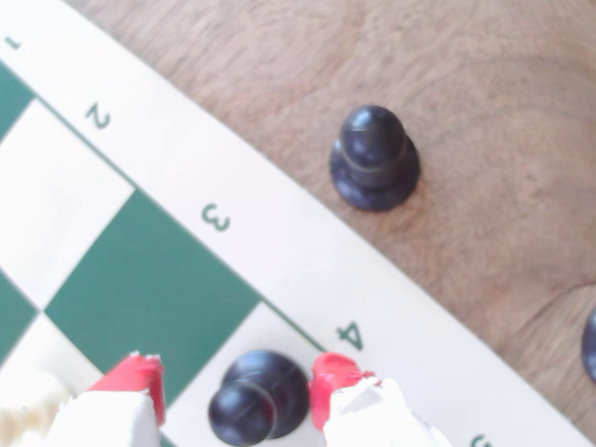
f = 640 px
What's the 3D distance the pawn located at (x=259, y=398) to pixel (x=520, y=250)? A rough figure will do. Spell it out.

six centimetres

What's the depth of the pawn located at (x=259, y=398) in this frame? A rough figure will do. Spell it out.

eleven centimetres

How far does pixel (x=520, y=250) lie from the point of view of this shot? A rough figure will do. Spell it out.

twelve centimetres

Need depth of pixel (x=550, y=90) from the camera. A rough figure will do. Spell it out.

thirteen centimetres

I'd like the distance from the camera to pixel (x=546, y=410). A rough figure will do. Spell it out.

twelve centimetres

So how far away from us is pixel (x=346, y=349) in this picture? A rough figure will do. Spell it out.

thirteen centimetres

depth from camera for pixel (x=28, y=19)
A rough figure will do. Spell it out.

fourteen centimetres

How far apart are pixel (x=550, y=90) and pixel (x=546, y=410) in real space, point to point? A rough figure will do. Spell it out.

seven centimetres

